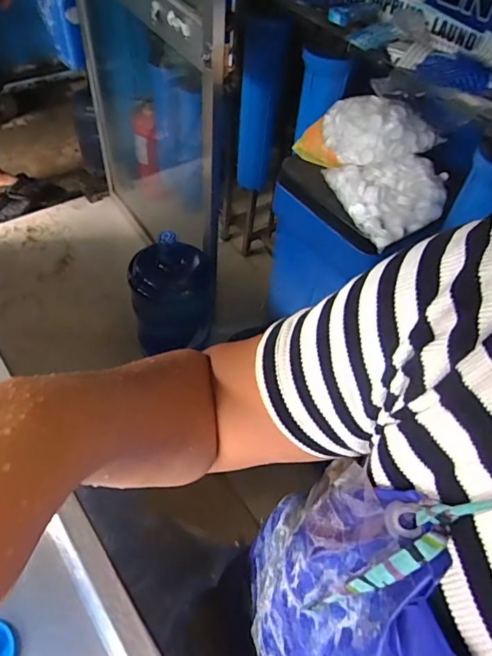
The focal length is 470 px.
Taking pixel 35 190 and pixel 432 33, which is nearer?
pixel 432 33

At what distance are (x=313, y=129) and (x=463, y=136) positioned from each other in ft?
0.974

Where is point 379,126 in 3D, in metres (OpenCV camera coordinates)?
(0.259, -0.393, 0.915)

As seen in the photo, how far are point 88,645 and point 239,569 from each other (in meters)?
0.430

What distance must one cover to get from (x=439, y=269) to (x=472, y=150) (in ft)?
2.913

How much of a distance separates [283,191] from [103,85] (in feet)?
5.592

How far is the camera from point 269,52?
109.9 cm

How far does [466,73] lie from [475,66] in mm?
31

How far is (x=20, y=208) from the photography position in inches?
78.70

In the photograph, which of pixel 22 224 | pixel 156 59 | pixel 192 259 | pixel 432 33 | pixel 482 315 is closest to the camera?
pixel 482 315

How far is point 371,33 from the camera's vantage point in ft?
3.016

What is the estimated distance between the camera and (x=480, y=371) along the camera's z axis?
0.197 m

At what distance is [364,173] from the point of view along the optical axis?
3.130 ft

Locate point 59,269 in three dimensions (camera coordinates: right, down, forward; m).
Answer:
(-0.714, -0.224, 1.772)

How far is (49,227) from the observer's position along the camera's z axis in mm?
1923

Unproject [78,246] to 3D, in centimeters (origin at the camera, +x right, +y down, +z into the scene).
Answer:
(-67.8, -33.2, 186.4)

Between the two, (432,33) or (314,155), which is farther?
(314,155)

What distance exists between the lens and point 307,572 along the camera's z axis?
0.275 m

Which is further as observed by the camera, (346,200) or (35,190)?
(35,190)

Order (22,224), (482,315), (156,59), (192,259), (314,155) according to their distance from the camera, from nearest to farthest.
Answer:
(482,315) → (314,155) → (192,259) → (156,59) → (22,224)

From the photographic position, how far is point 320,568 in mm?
264

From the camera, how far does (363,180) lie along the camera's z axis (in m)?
0.938

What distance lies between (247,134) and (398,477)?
131.8cm
